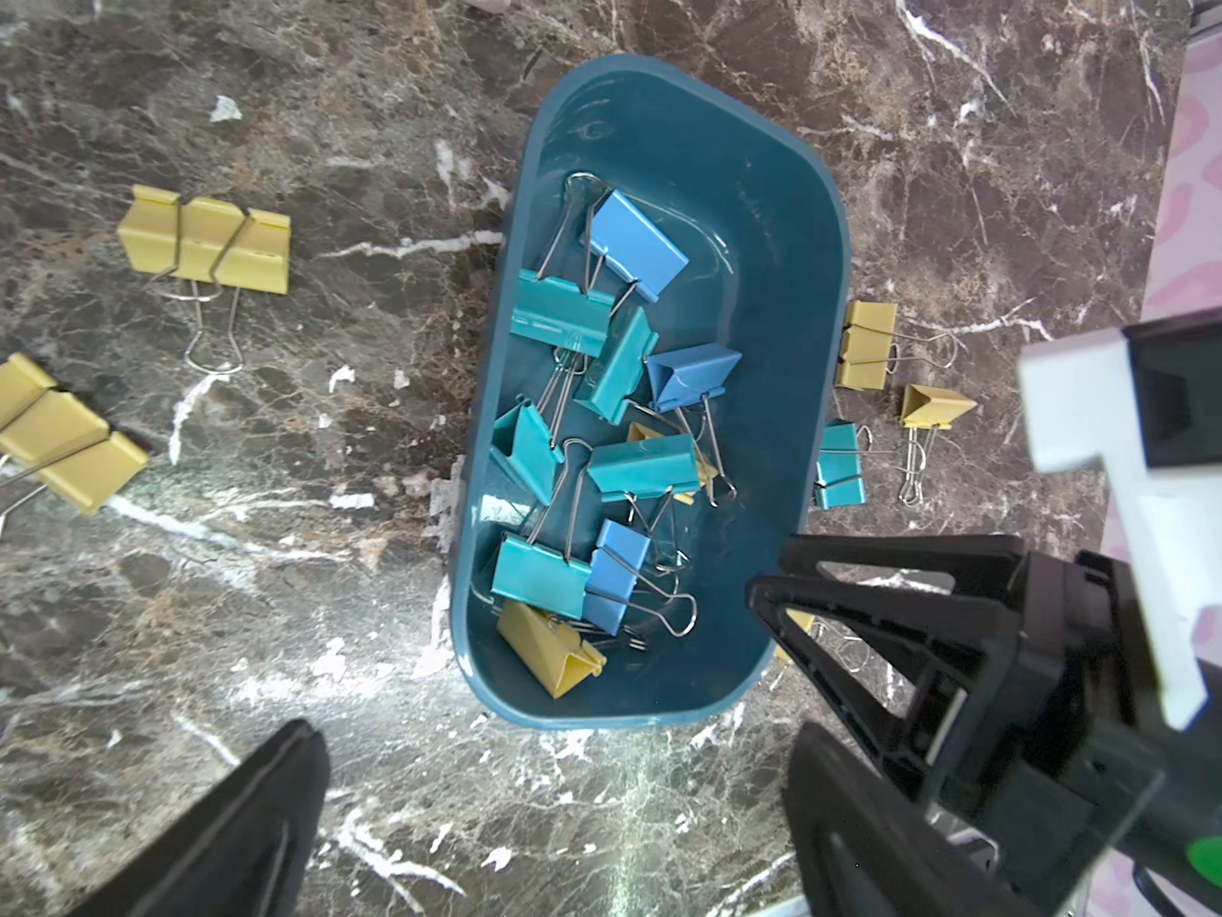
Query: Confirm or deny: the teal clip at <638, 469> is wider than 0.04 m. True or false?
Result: false
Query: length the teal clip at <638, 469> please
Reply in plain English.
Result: End to end, the teal clip at <638, 469> spans about 0.051 m.
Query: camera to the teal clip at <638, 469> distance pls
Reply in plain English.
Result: The teal clip at <638, 469> is at a depth of 0.250 m.
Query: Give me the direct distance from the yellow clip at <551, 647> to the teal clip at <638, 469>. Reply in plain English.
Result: The Euclidean distance from the yellow clip at <551, 647> to the teal clip at <638, 469> measures 0.088 m.
